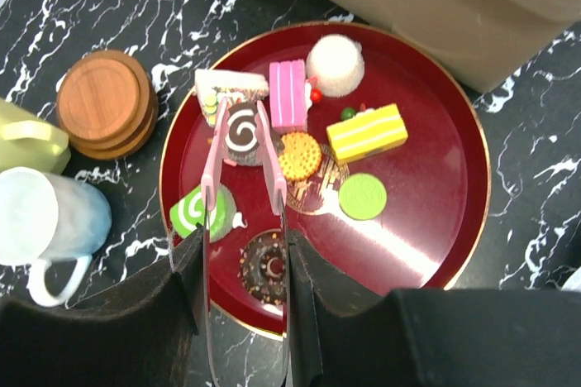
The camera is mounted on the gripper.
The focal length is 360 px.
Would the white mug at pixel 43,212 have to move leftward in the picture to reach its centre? No
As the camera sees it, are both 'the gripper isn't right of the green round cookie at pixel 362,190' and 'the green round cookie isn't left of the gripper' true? Yes
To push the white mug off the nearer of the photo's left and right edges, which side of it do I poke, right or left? Right
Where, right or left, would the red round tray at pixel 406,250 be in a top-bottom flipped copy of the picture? Right
